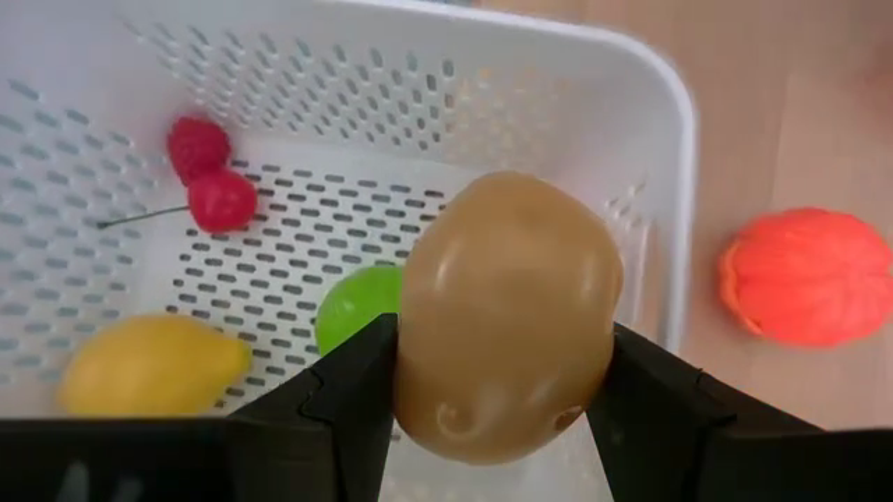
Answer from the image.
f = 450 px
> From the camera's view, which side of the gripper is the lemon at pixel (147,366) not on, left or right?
right
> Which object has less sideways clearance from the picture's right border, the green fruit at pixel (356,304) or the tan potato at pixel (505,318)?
the tan potato
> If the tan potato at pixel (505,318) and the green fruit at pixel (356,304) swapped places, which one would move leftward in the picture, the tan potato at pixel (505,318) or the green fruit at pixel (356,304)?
the tan potato
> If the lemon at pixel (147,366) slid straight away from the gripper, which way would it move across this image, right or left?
left
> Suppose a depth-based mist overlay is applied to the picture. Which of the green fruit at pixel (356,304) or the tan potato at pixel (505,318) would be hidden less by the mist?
the tan potato
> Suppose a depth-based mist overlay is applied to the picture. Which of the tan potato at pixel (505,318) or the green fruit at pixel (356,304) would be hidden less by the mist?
the tan potato
